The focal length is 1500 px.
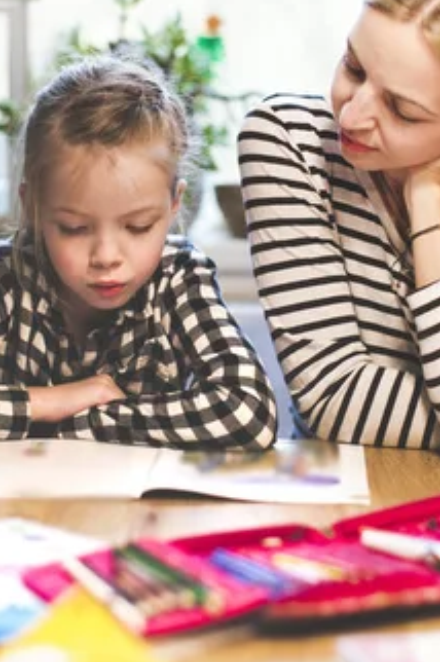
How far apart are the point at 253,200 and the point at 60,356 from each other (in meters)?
0.26

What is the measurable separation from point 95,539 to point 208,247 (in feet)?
4.27

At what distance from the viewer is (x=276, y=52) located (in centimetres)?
244

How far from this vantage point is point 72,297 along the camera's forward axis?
1.55m

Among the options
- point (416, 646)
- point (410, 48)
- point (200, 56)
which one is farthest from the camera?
point (200, 56)

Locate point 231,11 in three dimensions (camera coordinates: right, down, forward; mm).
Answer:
(18, -523, 2424)

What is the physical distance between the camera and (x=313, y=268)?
59.9 inches

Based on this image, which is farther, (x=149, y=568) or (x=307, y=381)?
(x=307, y=381)

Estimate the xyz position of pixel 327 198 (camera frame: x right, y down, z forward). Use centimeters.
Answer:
(11, -14, 159)

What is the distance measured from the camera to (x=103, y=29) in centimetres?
240

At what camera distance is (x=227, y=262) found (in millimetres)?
2328

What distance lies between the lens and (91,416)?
1.42 metres

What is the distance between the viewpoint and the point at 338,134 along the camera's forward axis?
158 centimetres

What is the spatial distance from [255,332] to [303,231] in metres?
0.75

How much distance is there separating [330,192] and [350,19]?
3.02 ft

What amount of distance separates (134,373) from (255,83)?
1013mm

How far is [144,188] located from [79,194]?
0.06 metres

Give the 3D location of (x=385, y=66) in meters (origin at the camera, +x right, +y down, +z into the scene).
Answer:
(0.16, -0.25, 1.42)

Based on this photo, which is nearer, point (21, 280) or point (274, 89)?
point (21, 280)

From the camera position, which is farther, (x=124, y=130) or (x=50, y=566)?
(x=124, y=130)

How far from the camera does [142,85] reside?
5.05 feet

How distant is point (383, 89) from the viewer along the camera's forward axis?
1.42 m

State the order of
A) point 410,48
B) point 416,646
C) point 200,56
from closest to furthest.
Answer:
point 416,646 < point 410,48 < point 200,56
